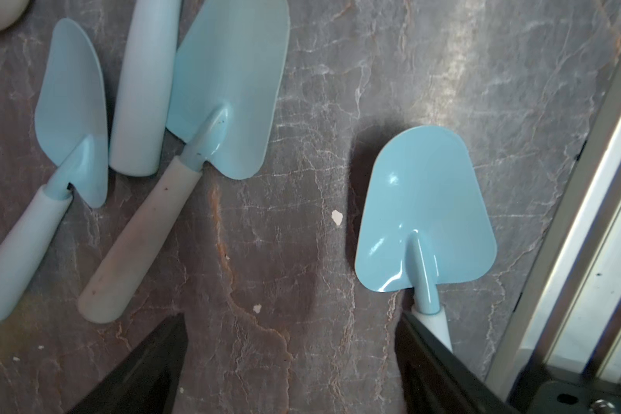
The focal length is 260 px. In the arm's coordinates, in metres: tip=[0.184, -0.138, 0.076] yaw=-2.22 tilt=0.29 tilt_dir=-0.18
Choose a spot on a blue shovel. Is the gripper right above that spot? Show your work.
Blue shovel: pixel (428, 242)
Going straight down, the gripper lands at: (303, 242)
Gap right in the image: about 0.070 m
Gap up in the image: about 0.005 m
Image right, in the arm's axes = (cos(yaw), sin(yaw)) = (cos(-2.22), sin(-2.22)) = (-0.605, -0.797)
Image up, in the arm's axes = (-sin(yaw), cos(yaw)) = (0.797, -0.605)
Move = gap right * image right + gap up * image up = 0.070 * (-0.605, -0.797) + 0.005 * (0.797, -0.605) = (-0.038, -0.059) m
Target = tip + move = (0.184, -0.138) + (-0.038, -0.059) = (0.146, -0.197) m
Length of the move = sqrt((-0.038)^2 + (-0.059)^2) = 0.070 m
Lined up (within 0.02 m)? 0.070 >= 0.02, so no
